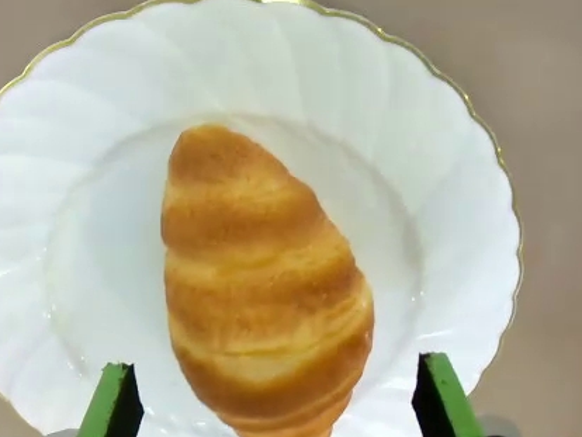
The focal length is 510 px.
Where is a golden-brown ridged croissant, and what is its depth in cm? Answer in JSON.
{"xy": [267, 291], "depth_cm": 14.5}
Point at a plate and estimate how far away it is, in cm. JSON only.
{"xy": [55, 246], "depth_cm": 17.6}
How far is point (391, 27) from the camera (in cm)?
15.2
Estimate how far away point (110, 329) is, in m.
0.193
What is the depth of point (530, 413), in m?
0.231
